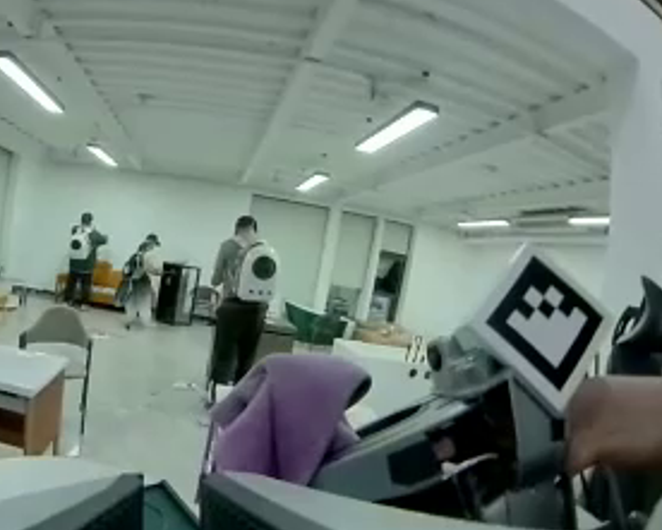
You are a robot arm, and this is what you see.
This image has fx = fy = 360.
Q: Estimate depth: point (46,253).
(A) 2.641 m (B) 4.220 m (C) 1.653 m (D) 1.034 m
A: B
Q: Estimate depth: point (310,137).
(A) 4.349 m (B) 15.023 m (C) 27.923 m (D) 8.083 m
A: A
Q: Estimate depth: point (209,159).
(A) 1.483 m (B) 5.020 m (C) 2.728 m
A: B
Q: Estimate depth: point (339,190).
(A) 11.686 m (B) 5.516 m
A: B
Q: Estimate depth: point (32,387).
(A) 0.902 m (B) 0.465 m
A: A
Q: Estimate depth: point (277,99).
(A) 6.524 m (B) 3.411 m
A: B
